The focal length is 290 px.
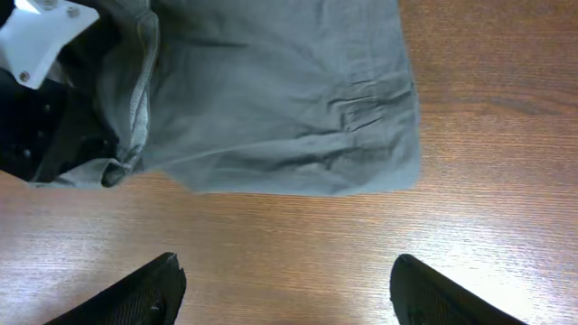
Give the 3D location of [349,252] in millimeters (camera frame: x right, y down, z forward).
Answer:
(62, 89, 286)

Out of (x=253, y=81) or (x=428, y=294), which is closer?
(x=428, y=294)

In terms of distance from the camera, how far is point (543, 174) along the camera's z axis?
0.868 feet

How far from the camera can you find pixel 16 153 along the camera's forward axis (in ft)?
0.609

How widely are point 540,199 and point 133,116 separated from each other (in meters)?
0.381

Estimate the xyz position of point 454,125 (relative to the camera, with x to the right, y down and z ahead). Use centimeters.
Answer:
(15.5, -3.4, 26.9)

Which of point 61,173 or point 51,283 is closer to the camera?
point 61,173

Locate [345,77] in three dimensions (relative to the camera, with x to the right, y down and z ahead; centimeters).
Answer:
(5.5, -7.9, 27.4)

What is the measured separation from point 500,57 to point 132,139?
0.344 meters

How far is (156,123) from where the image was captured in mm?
285

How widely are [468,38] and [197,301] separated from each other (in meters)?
0.367

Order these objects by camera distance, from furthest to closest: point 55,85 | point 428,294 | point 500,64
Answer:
point 500,64 > point 55,85 > point 428,294

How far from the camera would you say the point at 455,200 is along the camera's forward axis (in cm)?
27.3

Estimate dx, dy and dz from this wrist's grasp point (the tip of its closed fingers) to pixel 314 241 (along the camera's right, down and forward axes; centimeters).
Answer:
(2.8, 4.4, 19.4)

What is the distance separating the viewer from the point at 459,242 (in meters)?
0.275

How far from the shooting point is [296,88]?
10.91 inches

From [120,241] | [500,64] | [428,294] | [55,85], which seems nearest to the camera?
[428,294]

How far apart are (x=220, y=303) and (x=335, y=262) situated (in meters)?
0.127

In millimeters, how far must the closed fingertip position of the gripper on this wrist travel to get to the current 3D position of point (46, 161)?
183

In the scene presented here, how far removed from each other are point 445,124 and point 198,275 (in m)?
0.285

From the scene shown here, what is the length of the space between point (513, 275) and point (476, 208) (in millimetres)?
72

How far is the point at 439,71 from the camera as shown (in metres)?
0.268

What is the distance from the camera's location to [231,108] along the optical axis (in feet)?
0.914

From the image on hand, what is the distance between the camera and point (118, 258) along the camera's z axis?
1.016ft

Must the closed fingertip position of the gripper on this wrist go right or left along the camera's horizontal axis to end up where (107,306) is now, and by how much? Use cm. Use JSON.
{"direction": "left", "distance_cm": 3.6}

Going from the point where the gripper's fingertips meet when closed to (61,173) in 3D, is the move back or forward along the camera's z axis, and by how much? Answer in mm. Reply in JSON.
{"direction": "forward", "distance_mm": 110}
